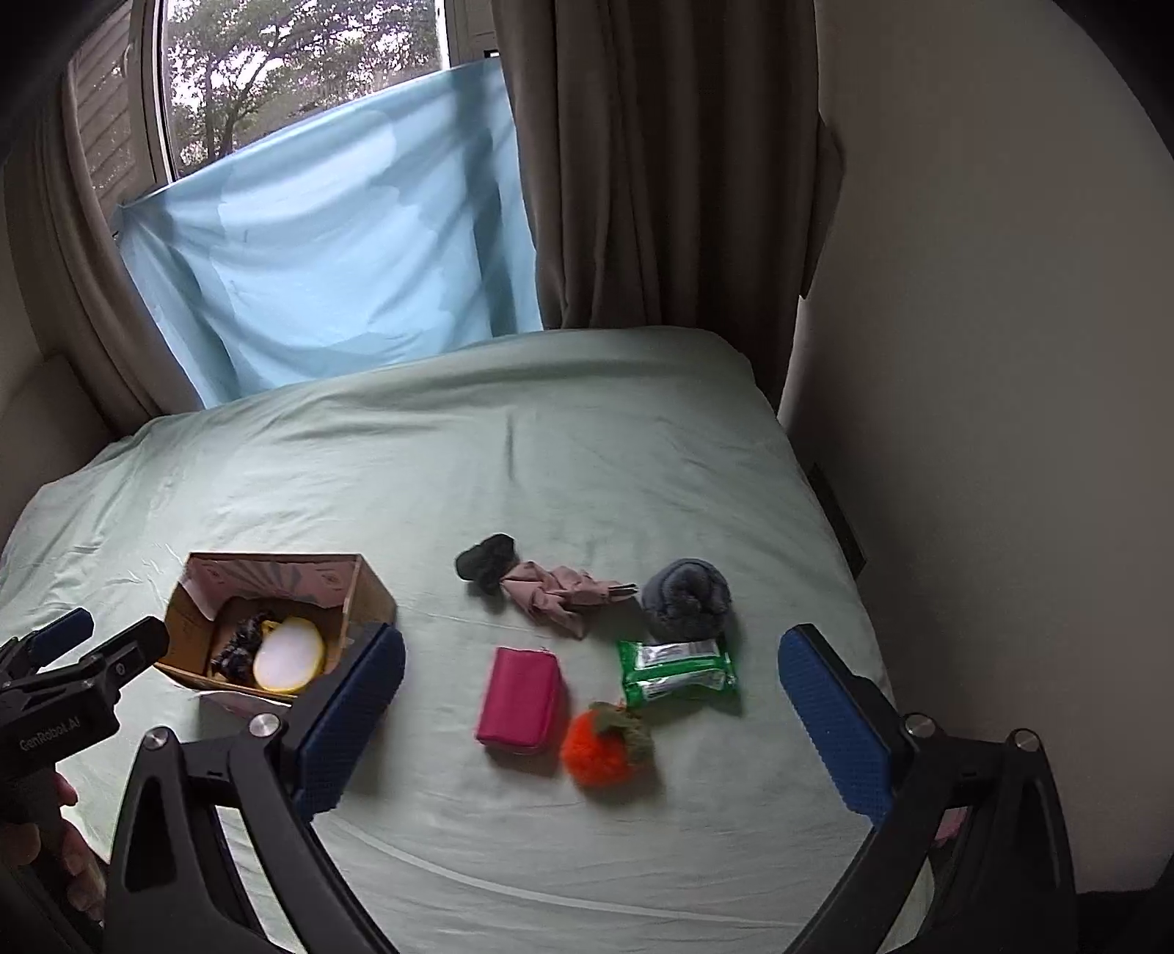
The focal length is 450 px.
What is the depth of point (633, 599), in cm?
48.0
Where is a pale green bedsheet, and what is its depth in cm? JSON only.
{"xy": [621, 452], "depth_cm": 62.7}
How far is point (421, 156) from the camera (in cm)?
71.7
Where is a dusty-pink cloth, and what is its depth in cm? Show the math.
Location: (548, 594)
Edges: (556, 623), (572, 569)
Size in the image = √((572 − 556)² + (623 − 569)²) = 56 px
Physical size ≈ 6.1 cm
Distance from the camera = focal length × physical size ÷ size in the image = 450 × 6.1 ÷ 56 = 49.0 cm
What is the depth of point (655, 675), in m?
0.385
